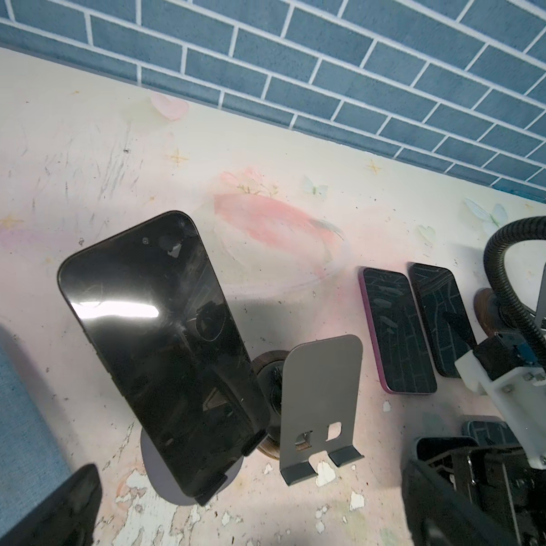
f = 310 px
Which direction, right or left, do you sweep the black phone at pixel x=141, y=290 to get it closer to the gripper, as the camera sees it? right
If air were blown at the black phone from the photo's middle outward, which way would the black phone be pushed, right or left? left
